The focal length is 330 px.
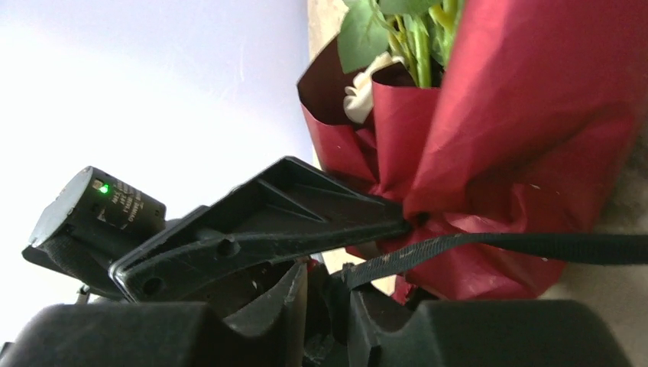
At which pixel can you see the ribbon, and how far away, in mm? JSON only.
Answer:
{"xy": [520, 244], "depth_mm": 89}

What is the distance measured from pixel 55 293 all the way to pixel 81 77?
0.42m

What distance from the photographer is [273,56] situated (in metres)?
0.59

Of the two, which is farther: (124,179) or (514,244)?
(124,179)

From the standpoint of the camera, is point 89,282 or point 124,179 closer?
point 89,282

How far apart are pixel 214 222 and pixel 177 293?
0.04 metres

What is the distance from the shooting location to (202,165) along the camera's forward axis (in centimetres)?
64.2

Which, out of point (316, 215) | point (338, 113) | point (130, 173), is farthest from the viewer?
point (130, 173)

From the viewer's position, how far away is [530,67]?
3.08 inches

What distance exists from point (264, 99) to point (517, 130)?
0.58 m

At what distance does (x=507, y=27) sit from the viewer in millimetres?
75

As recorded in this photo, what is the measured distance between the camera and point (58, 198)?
0.22 metres

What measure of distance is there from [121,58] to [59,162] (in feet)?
0.72

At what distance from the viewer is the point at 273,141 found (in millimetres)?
653

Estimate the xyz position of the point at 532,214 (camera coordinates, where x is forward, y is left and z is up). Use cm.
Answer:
(9.8, -6.1, -0.8)

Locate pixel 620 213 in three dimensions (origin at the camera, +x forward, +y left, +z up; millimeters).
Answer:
(100, -89, -8)

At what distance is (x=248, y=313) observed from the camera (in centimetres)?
8.2

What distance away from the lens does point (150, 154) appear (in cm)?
61.2
